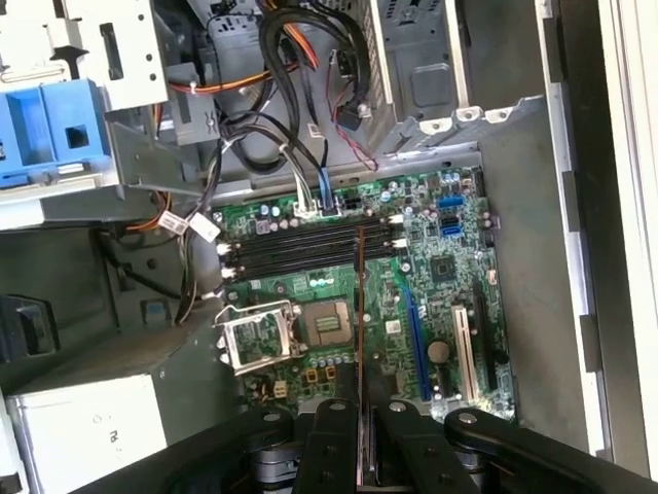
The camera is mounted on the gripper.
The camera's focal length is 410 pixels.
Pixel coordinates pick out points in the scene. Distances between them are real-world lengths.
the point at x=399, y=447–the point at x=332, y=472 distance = 2.0 centimeters.
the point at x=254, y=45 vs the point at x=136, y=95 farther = The point at x=254, y=45.
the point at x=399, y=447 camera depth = 9.2 centimeters.
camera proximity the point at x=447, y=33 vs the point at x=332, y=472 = The point at x=332, y=472.
